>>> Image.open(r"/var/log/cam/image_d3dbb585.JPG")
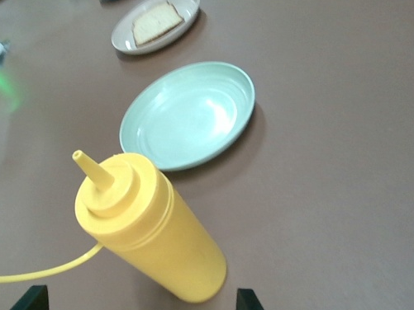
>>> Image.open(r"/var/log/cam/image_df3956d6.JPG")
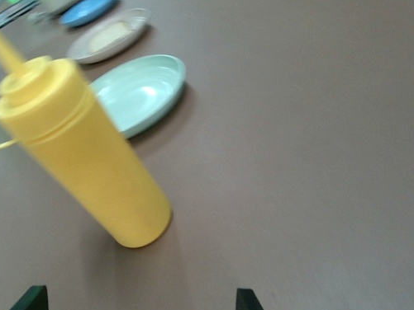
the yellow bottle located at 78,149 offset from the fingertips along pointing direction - 2.5 inches
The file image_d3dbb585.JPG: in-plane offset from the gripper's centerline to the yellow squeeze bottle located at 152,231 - right: 0.1 inches; up: 0.9 inches
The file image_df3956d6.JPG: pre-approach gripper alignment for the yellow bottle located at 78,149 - left: 1.9 inches; up: 2.9 inches
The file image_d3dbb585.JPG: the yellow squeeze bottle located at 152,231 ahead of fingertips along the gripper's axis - 1.4 inches
